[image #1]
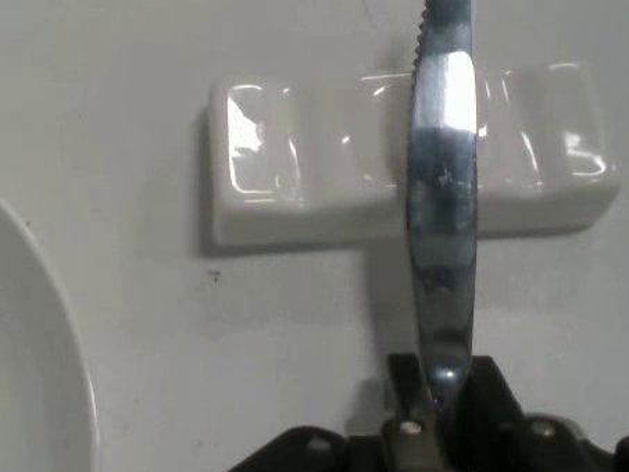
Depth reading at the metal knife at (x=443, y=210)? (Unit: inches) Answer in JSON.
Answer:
{"answer_in": 7.5}
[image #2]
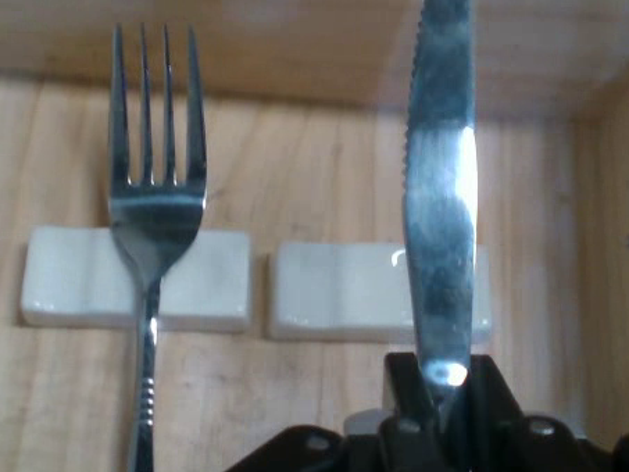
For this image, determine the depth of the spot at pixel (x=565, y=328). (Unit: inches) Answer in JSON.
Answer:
{"answer_in": 11.7}
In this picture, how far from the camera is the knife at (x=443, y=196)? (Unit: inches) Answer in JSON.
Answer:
{"answer_in": 6.8}
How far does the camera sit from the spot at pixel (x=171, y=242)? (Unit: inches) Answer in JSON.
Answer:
{"answer_in": 10.8}
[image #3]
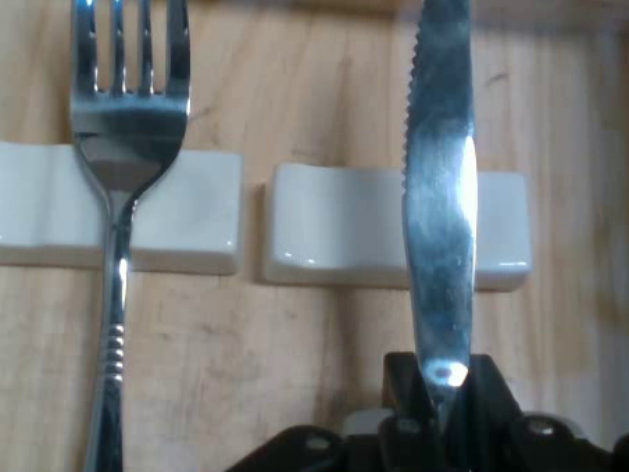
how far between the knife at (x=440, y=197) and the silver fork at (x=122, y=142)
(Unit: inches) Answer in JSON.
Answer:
{"answer_in": 3.8}
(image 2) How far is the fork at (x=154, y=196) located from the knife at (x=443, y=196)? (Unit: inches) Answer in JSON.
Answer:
{"answer_in": 5.1}
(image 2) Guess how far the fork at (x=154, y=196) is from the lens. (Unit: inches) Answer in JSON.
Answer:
{"answer_in": 10.9}
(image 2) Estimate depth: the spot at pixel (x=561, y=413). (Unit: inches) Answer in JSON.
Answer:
{"answer_in": 11.3}
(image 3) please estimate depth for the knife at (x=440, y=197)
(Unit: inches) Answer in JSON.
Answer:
{"answer_in": 7.0}
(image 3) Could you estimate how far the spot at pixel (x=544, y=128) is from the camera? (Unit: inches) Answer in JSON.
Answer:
{"answer_in": 10.6}
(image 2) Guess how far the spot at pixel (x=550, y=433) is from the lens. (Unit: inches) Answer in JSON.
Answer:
{"answer_in": 5.3}
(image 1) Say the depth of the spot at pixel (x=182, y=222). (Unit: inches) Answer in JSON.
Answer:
{"answer_in": 8.8}
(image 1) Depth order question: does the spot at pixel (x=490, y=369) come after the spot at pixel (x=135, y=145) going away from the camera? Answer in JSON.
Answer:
{"answer": false}
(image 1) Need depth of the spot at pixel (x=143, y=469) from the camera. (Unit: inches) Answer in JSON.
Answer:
{"answer_in": 7.8}
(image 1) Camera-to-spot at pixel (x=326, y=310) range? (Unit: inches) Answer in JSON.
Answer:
{"answer_in": 8.6}
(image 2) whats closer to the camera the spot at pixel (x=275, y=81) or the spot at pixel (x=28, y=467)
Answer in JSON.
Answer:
{"answer": "spot at pixel (x=28, y=467)"}
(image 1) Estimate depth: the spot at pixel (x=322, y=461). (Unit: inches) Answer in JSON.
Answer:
{"answer_in": 5.1}
